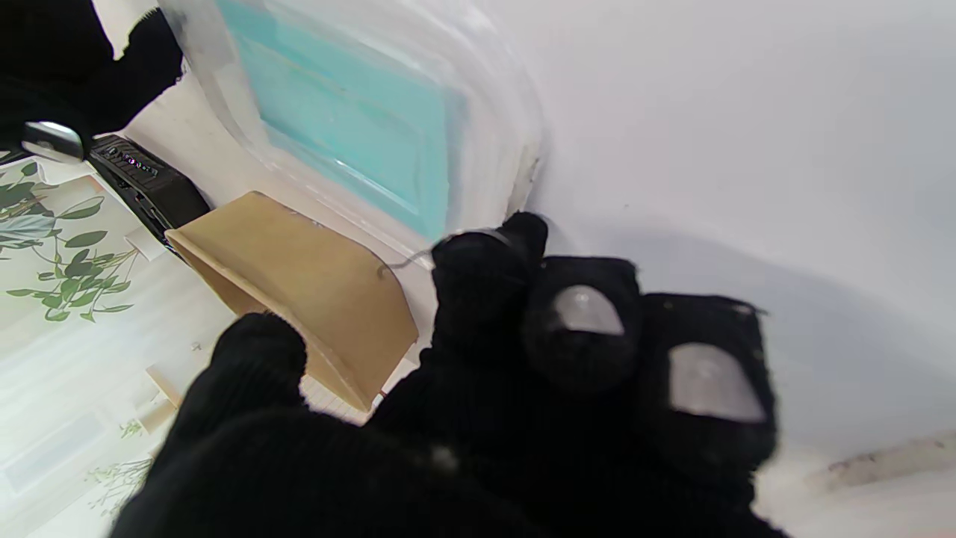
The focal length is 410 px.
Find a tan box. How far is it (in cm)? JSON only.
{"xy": [277, 264], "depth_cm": 22.9}
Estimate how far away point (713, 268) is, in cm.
10.9
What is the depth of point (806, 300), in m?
0.100
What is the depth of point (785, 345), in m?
0.111
